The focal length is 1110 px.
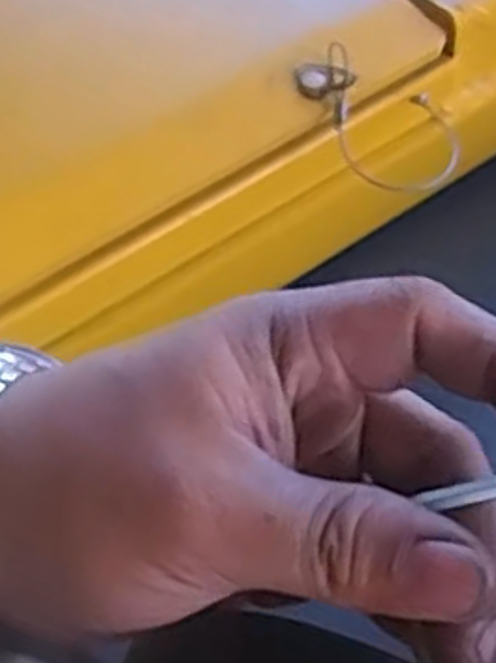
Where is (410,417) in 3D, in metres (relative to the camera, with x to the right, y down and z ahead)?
(0.037, 0.019, 0.256)

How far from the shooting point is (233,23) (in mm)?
568

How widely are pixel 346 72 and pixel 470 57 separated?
82mm

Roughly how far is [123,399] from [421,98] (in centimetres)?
36.0

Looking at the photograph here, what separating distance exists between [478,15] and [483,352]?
0.37 metres

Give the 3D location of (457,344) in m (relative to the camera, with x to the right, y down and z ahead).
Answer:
(0.044, 0.002, 0.238)

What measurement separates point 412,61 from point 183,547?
37.4 cm

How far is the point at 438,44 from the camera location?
1.793ft

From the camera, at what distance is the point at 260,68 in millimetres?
536

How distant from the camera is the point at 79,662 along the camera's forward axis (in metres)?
0.52

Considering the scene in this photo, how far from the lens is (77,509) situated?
234 millimetres

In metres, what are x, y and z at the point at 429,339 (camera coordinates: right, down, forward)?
(0.039, 0.001, 0.240)

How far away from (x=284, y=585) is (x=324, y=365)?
47mm

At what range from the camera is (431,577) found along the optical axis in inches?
8.34

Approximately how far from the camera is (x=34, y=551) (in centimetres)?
23.7

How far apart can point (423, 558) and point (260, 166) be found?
0.32m

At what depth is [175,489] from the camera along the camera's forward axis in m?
0.22

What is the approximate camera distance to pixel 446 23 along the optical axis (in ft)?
1.80
